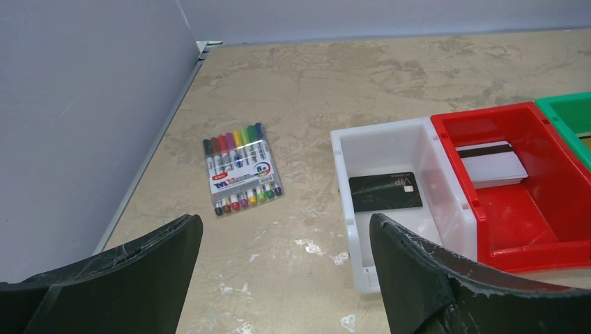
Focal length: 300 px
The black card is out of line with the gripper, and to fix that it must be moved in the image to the left.
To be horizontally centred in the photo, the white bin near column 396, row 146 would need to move left.
